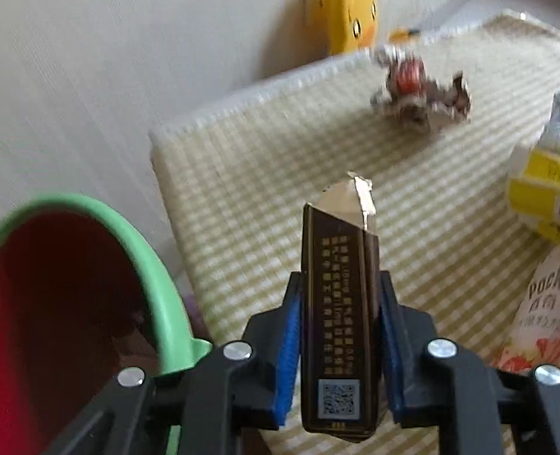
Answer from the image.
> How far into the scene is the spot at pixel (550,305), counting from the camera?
Around 15.4 cm.
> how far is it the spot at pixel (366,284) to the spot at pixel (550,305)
Around 13.9 cm.
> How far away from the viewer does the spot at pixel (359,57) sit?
Around 32.4 cm.
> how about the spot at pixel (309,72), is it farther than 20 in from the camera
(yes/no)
No.
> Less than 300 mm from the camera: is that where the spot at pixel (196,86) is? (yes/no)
No.
